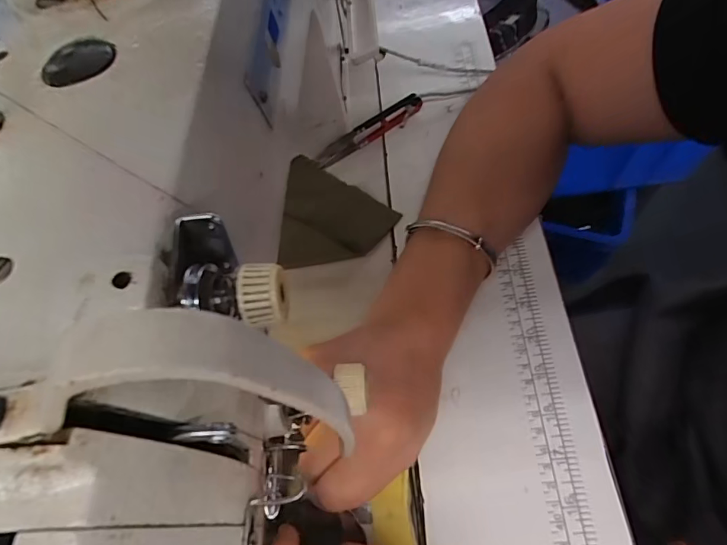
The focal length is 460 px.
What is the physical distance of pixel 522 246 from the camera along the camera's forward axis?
33.6cm

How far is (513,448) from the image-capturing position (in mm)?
278

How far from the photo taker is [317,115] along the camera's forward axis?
1.164 feet

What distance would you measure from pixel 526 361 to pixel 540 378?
0.043 ft

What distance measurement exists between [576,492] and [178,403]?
24.5 centimetres

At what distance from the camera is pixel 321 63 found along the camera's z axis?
1.069ft

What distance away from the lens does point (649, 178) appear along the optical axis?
633 millimetres

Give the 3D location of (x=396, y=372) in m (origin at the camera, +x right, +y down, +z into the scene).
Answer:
(0.017, 0.052, 0.241)

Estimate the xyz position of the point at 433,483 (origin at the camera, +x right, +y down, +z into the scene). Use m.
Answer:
(0.042, 0.126, 0.275)

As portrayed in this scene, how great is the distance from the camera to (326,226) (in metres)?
0.360

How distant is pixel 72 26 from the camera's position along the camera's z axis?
145 millimetres

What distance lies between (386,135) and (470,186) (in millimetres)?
141

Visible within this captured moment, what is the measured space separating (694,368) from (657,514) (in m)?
0.123

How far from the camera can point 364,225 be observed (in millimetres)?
363

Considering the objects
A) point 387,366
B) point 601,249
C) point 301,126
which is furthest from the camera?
point 601,249

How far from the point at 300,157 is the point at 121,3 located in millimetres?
239

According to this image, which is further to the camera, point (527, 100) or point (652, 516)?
point (652, 516)

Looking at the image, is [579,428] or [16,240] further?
[579,428]

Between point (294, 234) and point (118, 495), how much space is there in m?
0.283

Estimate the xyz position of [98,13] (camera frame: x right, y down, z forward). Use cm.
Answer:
(-8.4, -8.2, 14.6)

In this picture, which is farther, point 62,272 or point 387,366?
point 387,366

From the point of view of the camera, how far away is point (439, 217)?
0.295m

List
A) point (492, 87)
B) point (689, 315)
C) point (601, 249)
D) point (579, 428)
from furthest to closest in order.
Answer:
point (601, 249), point (689, 315), point (492, 87), point (579, 428)
